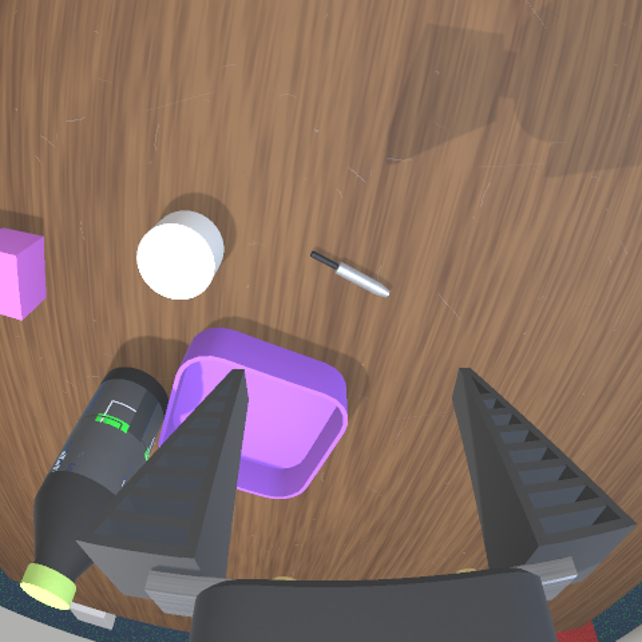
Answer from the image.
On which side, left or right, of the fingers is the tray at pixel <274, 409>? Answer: left
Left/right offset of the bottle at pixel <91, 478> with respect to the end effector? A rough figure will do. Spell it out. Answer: fourteen centimetres to the left
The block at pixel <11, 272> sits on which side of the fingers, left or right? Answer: left
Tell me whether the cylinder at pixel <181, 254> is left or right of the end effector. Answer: left
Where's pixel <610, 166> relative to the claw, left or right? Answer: right
